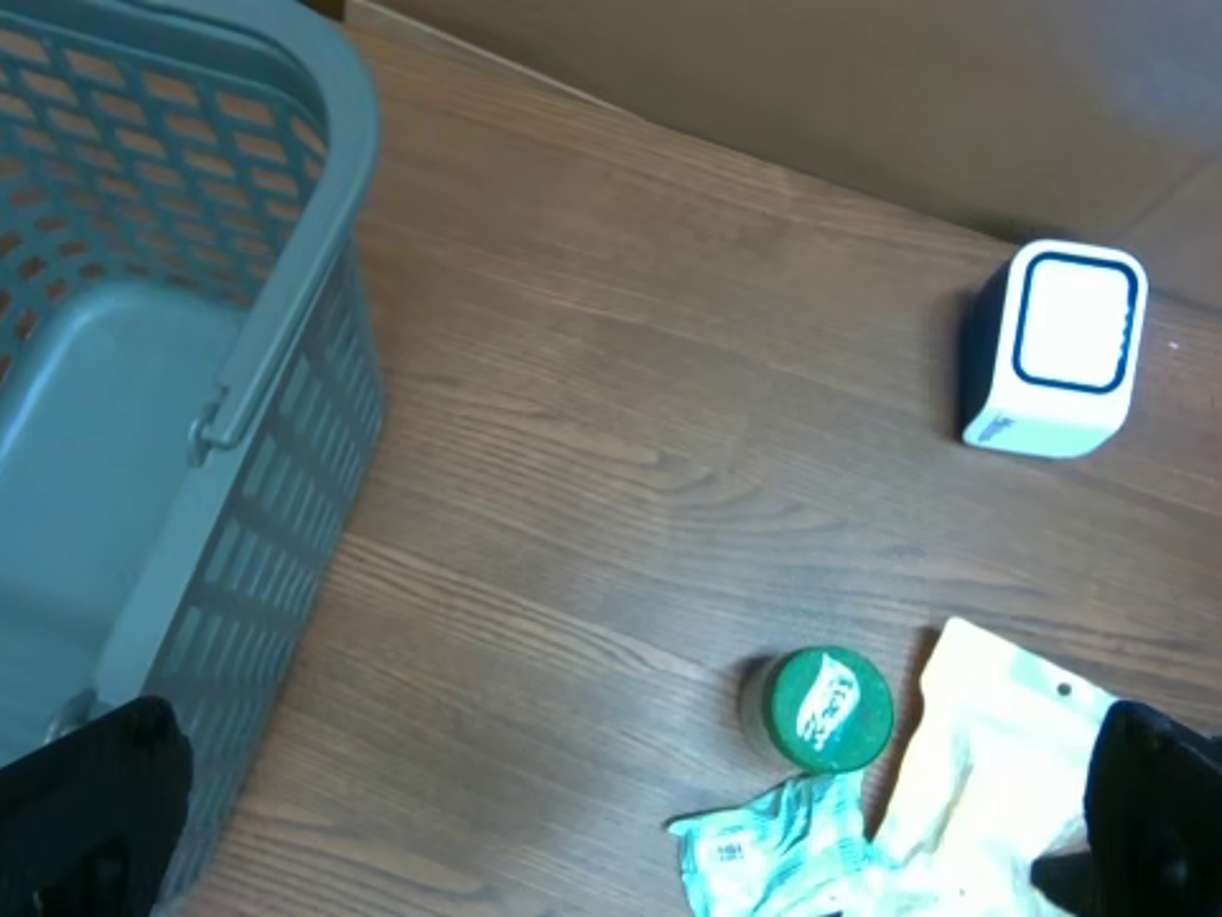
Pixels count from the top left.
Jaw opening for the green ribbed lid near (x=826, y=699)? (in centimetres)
6.8 centimetres.
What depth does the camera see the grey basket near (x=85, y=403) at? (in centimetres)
53.1 centimetres.
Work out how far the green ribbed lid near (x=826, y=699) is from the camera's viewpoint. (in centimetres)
43.5 centimetres.
